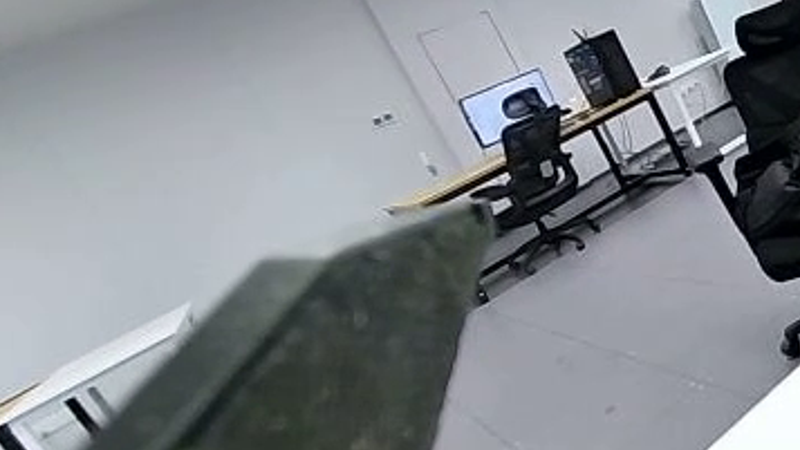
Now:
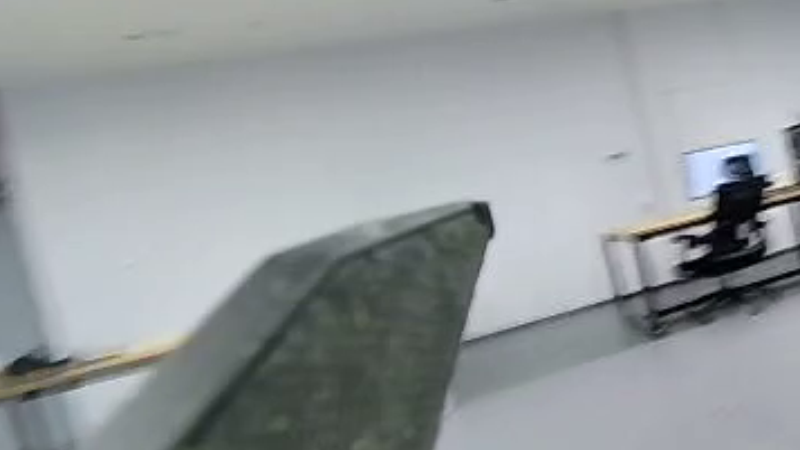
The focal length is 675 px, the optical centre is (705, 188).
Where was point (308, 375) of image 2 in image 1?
on the gripper
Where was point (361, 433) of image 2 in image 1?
on the gripper
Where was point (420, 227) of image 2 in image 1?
on the gripper
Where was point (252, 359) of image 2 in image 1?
on the gripper
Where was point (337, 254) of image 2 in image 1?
on the gripper
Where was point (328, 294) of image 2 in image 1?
on the gripper
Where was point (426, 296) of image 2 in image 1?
on the gripper
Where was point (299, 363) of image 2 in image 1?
on the gripper
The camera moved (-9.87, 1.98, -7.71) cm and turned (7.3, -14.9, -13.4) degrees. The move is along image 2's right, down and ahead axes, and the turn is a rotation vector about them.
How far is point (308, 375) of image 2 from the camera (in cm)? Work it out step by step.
Same point in image 1: it moves with the camera, so can't triangulate
Depth by eye ≈ 6.0 cm
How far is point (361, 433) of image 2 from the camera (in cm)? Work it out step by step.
Same point in image 1: it moves with the camera, so can't triangulate
Depth by eye ≈ 6.7 cm
